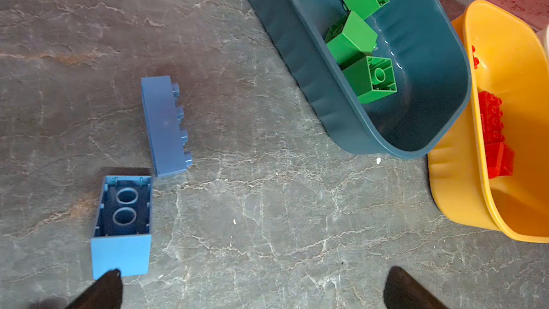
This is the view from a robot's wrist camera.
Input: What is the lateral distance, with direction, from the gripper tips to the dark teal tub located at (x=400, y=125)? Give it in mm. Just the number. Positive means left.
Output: -163
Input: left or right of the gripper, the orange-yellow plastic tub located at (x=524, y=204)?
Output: right
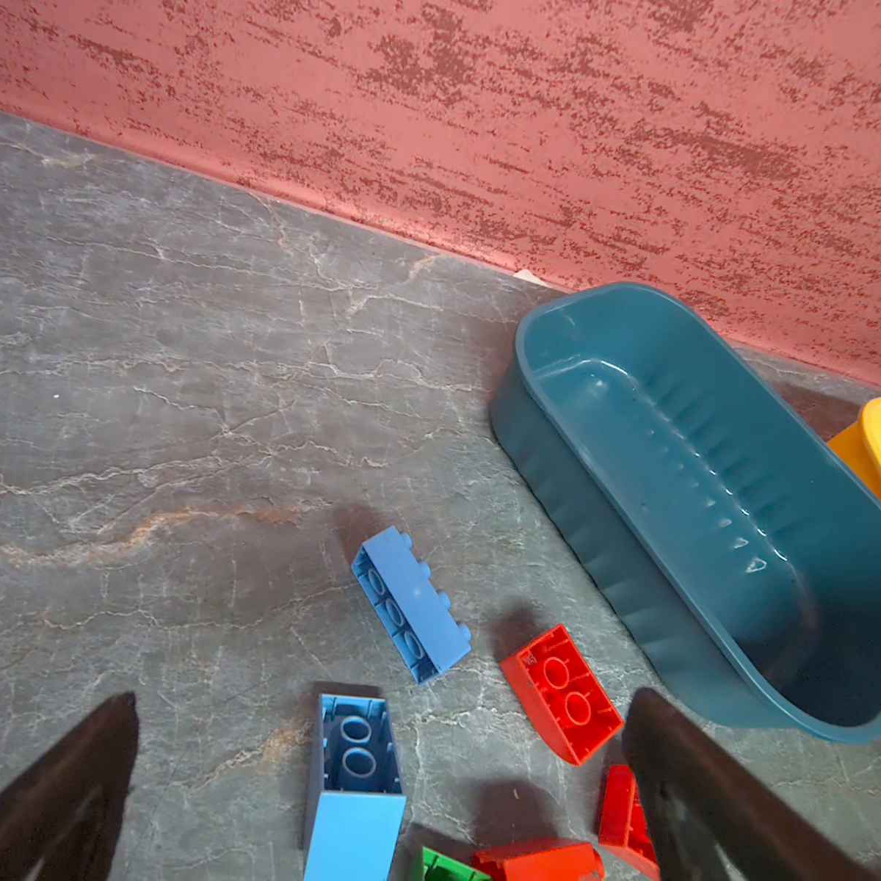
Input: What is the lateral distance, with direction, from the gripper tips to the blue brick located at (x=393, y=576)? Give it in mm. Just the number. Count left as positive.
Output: -8
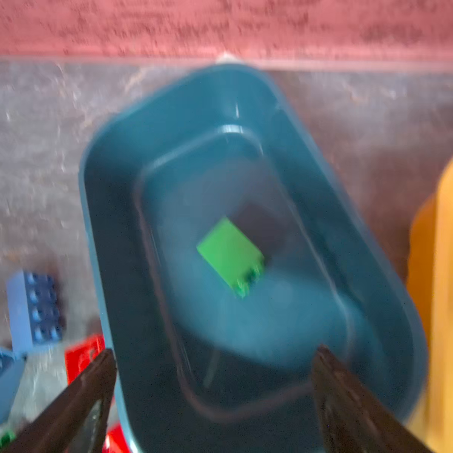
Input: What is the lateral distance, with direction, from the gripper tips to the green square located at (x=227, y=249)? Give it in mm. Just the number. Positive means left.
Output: -15
